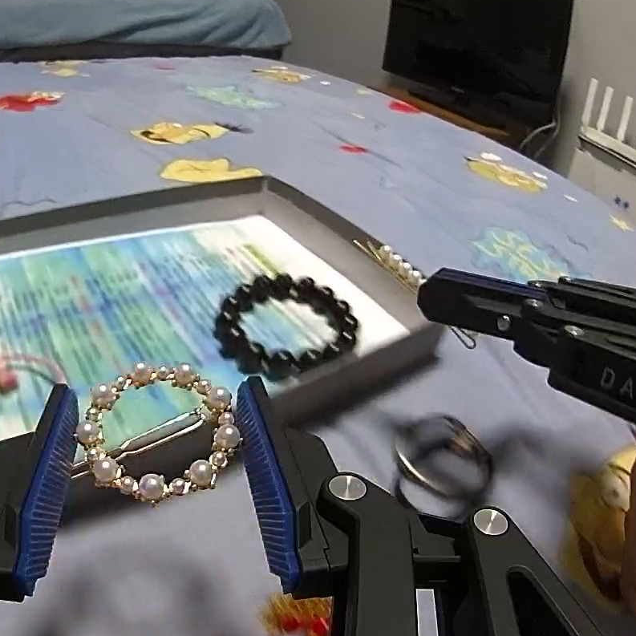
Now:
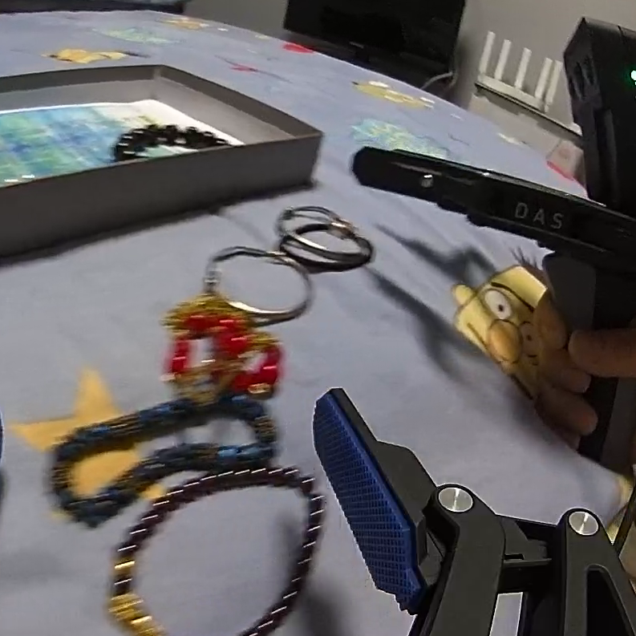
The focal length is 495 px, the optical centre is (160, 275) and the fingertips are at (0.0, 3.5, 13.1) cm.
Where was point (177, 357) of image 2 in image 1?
out of view
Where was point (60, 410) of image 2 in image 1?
out of view
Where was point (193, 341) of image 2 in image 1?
out of view
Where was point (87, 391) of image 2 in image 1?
out of view
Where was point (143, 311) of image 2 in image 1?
[234, 592]
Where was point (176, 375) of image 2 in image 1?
out of view
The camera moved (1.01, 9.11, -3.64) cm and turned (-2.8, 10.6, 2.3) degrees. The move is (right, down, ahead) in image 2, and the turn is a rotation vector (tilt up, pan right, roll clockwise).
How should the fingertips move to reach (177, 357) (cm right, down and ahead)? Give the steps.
Same point in image 1: out of view, so can't triangulate
Depth by eye ≈ 16.9 cm
Right of the camera = (x − centre x) × depth / focal length = (177 − 160) × 16.9 / 495 = 0.6 cm
Down from the camera = (y − centre y) × depth / focal length = (357 − 275) × 16.9 / 495 = 2.8 cm
Offset = (right, down, depth) − fingertips = (0.6, 2.8, 16.9) − (0.0, 3.5, 13.1) = (0.6, -0.7, 3.8) cm
Between the fingers? no
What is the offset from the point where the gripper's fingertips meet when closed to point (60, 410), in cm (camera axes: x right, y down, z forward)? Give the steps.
Same point in image 1: out of view, so can't triangulate
Depth by eye ≈ 14.6 cm
Right of the camera ≈ -3.1 cm
Down from the camera ≈ 4.2 cm
Offset = (right, down, depth) − fingertips = (-3.1, 4.2, 14.6) − (0.0, 3.5, 13.1) = (-3.1, 0.7, 1.5) cm
Between the fingers? maybe
